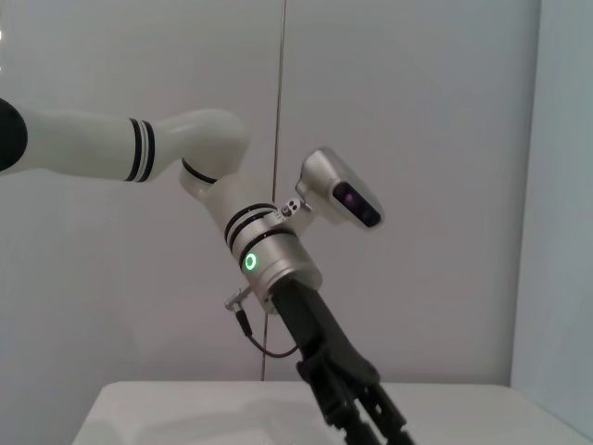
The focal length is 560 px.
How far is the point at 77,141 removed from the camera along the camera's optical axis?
0.41 meters

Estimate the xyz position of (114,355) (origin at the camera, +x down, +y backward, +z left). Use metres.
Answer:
(0.172, -0.737, 0.245)

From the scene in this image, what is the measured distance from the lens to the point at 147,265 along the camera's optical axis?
2.393 feet

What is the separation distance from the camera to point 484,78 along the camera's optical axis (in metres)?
0.76

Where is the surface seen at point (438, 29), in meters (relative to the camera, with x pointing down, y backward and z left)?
(-0.254, -0.738, -0.177)

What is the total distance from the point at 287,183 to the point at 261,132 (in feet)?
0.24

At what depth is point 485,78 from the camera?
757 mm

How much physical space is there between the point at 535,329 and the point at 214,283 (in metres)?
0.43

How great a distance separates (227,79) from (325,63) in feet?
0.42

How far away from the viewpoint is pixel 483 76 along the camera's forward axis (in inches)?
29.79

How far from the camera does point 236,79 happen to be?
0.71 m

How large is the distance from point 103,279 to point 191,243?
12.0 centimetres

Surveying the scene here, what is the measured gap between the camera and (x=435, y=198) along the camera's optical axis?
0.77m

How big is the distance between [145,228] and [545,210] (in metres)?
0.52

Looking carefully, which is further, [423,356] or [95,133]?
[423,356]

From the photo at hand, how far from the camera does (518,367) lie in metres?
0.78

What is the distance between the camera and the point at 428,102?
750mm

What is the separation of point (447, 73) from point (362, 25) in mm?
130

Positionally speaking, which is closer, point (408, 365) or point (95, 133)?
point (95, 133)

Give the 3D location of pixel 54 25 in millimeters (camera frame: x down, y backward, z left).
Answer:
(-239, -683, 300)
